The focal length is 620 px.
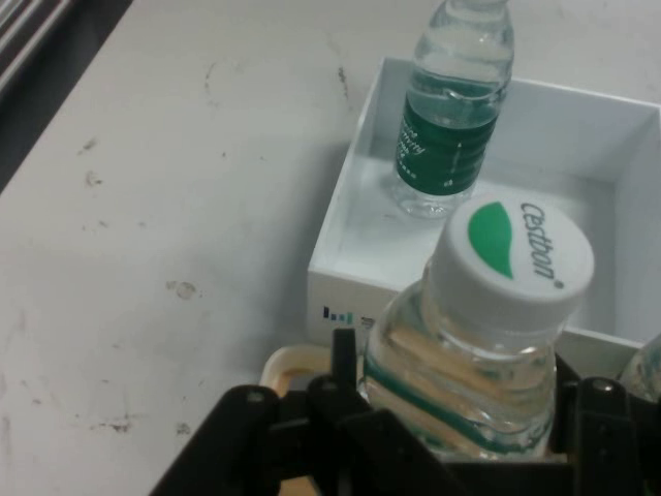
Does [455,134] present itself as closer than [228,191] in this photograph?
Yes

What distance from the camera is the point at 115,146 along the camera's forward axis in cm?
48.3

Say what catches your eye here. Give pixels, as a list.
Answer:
- held bottle (485, 351)

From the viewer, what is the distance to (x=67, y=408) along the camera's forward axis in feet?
1.177

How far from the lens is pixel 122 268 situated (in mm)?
416

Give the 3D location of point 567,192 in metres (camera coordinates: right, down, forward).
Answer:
(0.175, -0.041, 0.465)

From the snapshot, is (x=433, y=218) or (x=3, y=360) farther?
(x=433, y=218)

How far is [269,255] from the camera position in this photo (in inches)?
16.78

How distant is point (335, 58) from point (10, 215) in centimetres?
29.3

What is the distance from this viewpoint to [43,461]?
341mm

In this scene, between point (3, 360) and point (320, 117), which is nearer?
point (3, 360)

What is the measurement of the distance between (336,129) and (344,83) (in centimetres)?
5.7

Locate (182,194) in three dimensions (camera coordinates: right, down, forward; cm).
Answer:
(-10.8, -3.9, 45.6)

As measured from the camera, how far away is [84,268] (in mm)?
415

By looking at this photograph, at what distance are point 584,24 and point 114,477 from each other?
1.811 ft

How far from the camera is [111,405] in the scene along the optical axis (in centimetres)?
36.0

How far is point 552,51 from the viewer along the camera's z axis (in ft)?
1.868

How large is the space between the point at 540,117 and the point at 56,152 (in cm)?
35.7
